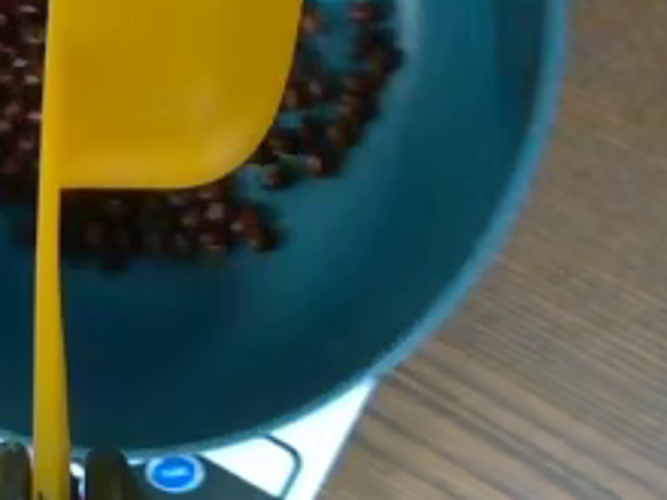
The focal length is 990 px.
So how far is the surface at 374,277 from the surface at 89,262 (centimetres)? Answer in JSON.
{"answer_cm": 7.7}
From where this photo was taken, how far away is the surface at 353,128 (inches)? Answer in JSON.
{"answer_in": 9.3}
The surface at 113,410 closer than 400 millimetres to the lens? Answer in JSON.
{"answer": true}
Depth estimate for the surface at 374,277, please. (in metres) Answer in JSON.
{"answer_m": 0.211}
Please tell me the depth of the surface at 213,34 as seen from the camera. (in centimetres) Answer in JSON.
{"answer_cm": 12.1}
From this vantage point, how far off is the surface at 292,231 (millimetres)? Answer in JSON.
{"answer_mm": 242}
